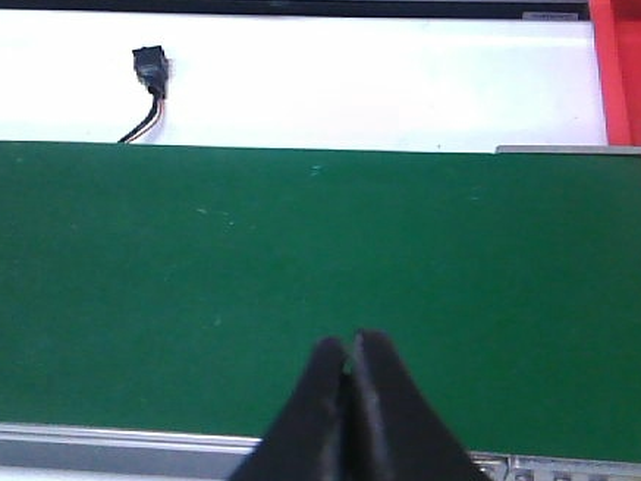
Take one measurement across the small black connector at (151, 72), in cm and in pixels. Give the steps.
Physical size ~ 3.3 cm
Edges: (151, 47), (151, 93)
Size in pixels = 93 - 47 = 46 px
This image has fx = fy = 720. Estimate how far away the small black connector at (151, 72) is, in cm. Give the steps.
Depth = focal length * physical size / size in pixels = 720 * 3.3 / 46 = 51.7 cm
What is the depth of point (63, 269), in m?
0.342
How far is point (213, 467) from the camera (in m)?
0.320
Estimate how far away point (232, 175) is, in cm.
36.5
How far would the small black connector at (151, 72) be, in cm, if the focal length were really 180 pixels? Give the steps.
Depth = focal length * physical size / size in pixels = 180 * 3.3 / 46 = 12.9 cm
